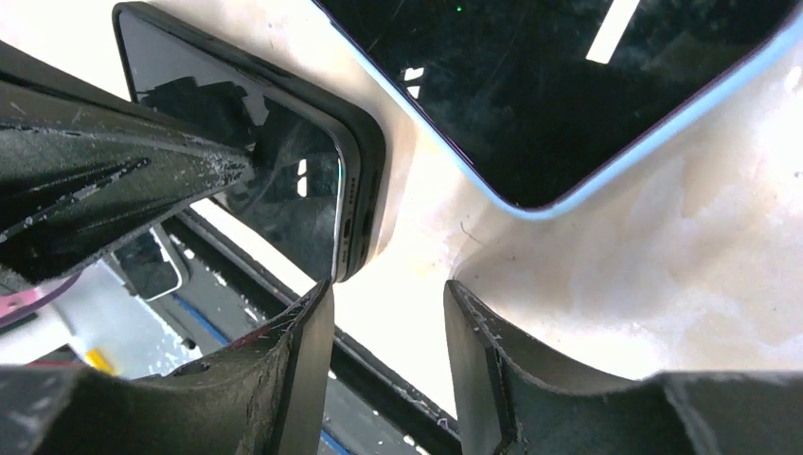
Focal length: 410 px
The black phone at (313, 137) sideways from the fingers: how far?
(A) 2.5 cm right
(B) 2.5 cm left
(B) 2.5 cm left

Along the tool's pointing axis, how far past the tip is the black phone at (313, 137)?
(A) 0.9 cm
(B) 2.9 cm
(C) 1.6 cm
(B) 2.9 cm

